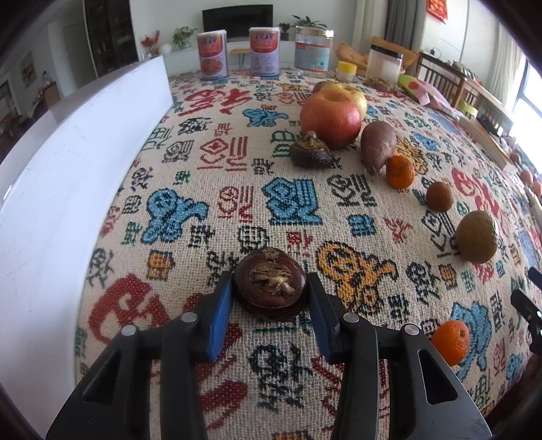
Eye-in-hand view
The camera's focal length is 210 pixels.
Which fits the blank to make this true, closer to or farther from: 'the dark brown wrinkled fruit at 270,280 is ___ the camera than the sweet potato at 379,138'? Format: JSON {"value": "closer to"}
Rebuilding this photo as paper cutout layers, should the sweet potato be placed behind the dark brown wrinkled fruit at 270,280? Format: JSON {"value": "yes"}
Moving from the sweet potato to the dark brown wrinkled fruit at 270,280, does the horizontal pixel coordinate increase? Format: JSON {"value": "no"}
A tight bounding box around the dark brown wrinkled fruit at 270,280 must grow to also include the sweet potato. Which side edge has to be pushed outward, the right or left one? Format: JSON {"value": "right"}
